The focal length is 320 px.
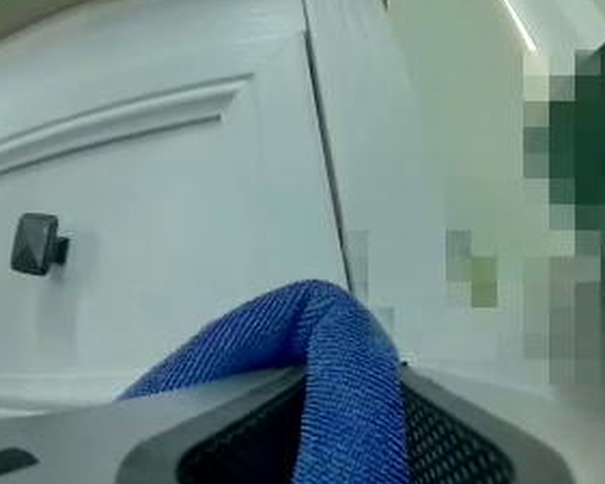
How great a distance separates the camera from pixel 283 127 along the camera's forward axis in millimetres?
159

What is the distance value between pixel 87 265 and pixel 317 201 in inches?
4.95

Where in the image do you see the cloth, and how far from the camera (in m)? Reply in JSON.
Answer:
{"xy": [339, 472], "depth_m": 0.078}

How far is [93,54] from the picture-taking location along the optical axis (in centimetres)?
18.7

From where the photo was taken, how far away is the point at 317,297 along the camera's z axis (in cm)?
10.7

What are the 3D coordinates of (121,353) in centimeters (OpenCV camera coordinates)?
(-8.9, 5.5, 15.0)

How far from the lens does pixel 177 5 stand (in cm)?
18.9

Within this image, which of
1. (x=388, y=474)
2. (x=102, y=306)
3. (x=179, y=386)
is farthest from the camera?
(x=102, y=306)

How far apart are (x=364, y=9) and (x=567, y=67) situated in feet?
3.616

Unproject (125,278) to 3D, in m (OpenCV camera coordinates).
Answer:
(-0.088, 0.019, 0.157)

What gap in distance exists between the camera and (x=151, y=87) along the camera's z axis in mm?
169

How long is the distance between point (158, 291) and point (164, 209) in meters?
0.040

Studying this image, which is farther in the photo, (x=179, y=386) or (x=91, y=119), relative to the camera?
(x=91, y=119)

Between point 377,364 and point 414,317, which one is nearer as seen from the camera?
point 377,364

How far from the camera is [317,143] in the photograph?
0.509ft

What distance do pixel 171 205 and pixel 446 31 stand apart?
1.185 metres

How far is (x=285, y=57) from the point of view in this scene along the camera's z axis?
167 millimetres

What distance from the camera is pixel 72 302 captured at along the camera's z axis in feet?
0.519
